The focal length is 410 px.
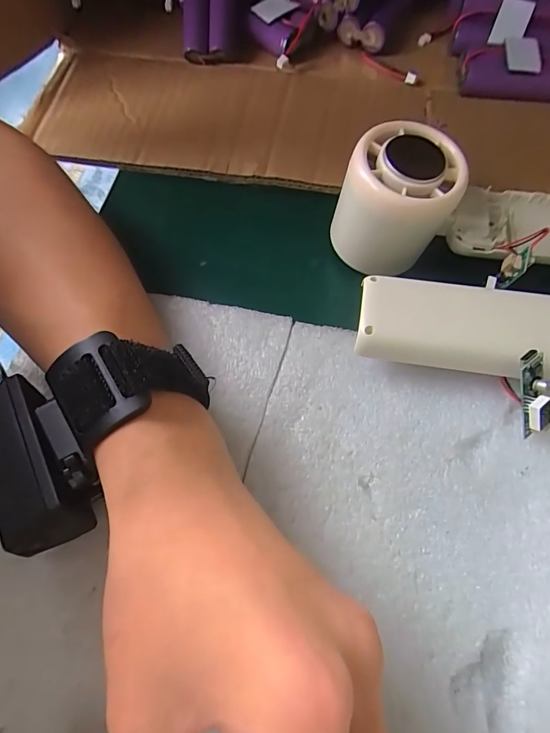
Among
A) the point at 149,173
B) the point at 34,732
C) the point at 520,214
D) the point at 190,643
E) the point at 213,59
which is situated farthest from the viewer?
the point at 213,59

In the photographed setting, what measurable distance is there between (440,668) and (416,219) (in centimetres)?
19.7

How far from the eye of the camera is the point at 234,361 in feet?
0.674

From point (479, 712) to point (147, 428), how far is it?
0.166 m

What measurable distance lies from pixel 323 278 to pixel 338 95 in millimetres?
142

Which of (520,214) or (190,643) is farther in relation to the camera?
(520,214)

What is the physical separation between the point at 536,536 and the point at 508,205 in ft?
0.587

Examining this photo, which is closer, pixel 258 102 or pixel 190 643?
pixel 190 643

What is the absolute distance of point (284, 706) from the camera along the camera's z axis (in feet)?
0.276

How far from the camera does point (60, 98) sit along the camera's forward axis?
29.7cm

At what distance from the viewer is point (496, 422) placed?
7.49 inches

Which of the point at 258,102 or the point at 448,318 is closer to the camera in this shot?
the point at 448,318

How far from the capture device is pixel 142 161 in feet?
0.883

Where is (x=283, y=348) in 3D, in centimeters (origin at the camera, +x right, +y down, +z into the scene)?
(0.4, -0.9, 20.9)

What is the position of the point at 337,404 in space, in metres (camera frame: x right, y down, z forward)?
(0.030, 0.019, 0.196)

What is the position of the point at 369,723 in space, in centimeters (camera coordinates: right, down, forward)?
(2.5, 9.4, 10.0)

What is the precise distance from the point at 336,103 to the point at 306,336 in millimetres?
182

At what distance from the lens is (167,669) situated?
3.88 inches

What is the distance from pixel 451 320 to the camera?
0.187m

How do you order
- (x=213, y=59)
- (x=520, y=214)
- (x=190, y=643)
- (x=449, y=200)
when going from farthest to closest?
(x=213, y=59) → (x=520, y=214) → (x=449, y=200) → (x=190, y=643)

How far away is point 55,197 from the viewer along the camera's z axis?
19.6 centimetres

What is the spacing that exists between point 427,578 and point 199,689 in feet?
0.362

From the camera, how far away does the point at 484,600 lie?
16.3cm
